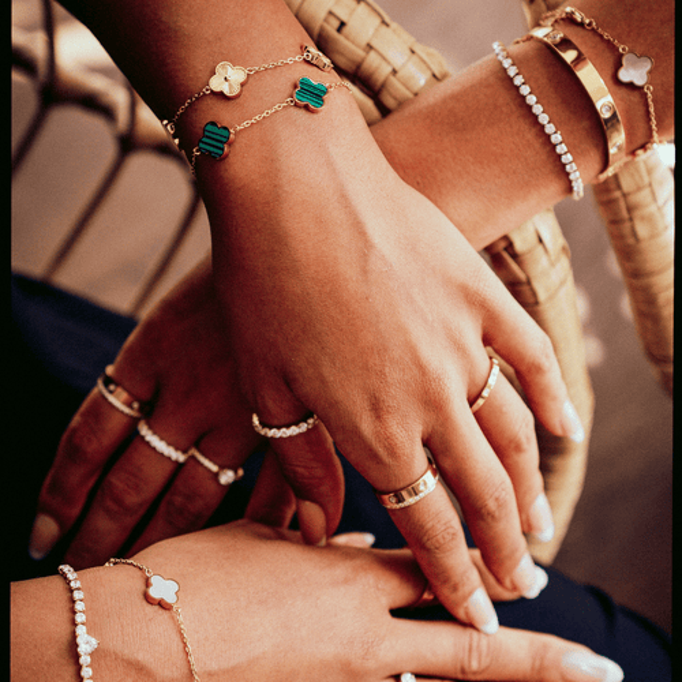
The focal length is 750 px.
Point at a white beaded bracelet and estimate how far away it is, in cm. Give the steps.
Pixel: (542, 119)
Edges: (495, 41), (583, 194)
Size in pixels = √((583 − 495)² + (194 − 41)²) = 177 px
Actual size ≈ 5.8 cm
Distance from the camera = focal length × actual size / size in pixels = 750 × 5.8 / 177 = 24.6 cm
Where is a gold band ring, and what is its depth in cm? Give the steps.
Pixel: (284, 430)
Edges: (254, 428), (318, 420)
Size in pixels = √((318 − 254)² + (428 − 420)²) = 64 px
Actual size ≈ 2.1 cm
Distance from the camera = focal length × actual size / size in pixels = 750 × 2.1 / 64 = 24.6 cm
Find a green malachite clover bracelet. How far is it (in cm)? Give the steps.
Pixel: (232, 90)
Edges: (171, 135), (332, 64)
Size in pixels = √((332 − 171)² + (135 − 64)²) = 176 px
Actual size ≈ 5.4 cm
Distance from the camera = focal length × actual size / size in pixels = 750 × 5.4 / 176 = 23.0 cm
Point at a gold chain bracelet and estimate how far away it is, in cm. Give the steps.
Pixel: (625, 74)
Edges: (573, 7), (656, 146)
Size in pixels = √((656 − 573)² + (146 − 7)²) = 162 px
Actual size ≈ 5.1 cm
Distance from the camera = focal length × actual size / size in pixels = 750 × 5.1 / 162 = 23.6 cm
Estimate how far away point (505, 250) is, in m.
0.280
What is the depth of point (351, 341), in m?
0.225
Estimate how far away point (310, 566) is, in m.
0.252
